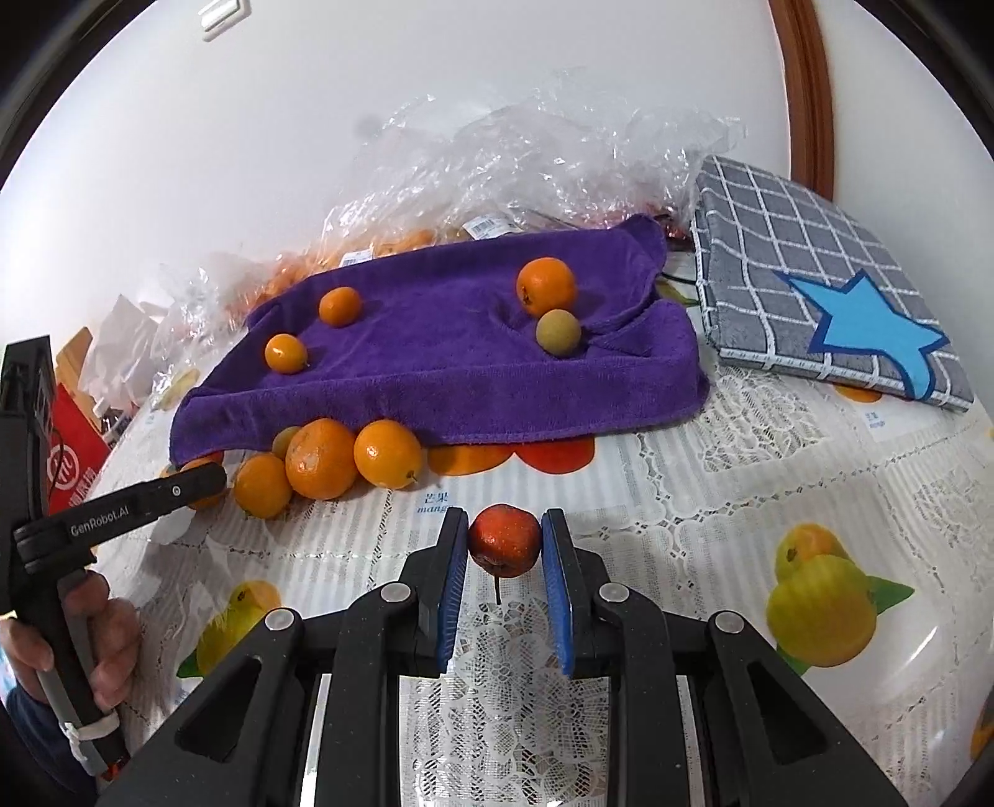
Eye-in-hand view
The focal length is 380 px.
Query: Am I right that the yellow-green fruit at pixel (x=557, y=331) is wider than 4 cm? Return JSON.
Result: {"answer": false}
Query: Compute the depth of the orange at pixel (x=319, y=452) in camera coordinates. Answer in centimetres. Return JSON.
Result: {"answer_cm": 16.5}
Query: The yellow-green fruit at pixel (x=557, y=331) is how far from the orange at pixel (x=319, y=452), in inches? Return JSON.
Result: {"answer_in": 5.6}
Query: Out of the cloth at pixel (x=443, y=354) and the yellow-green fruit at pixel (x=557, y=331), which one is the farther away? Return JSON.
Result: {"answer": "cloth"}
